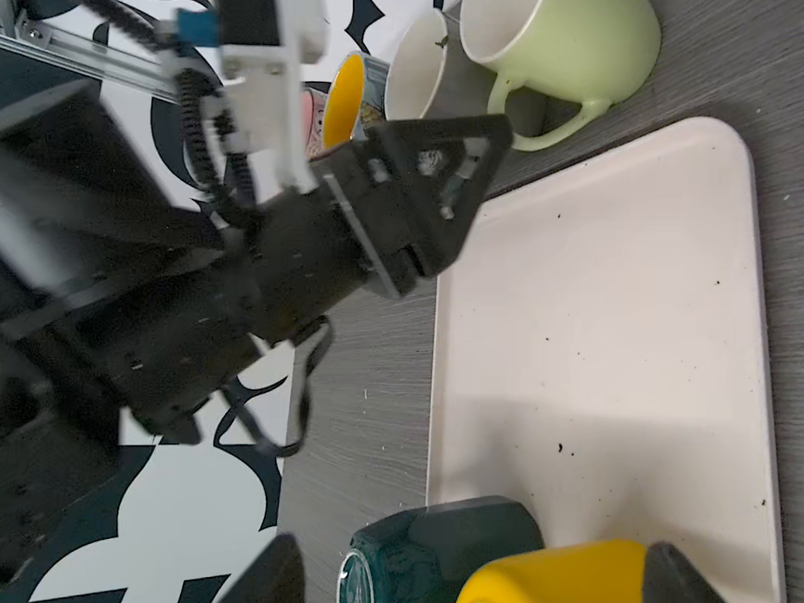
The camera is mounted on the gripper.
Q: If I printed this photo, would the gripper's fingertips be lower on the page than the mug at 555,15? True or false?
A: True
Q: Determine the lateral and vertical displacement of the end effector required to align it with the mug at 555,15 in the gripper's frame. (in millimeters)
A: Right 37 millimeters, up 75 millimeters
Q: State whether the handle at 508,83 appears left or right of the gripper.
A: Right
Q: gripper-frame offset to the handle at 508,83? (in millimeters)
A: Right 14 millimeters, up 42 millimeters, forward 244 millimeters
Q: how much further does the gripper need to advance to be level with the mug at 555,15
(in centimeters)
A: 23.2 centimeters
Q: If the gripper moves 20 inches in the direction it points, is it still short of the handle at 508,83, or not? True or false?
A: False
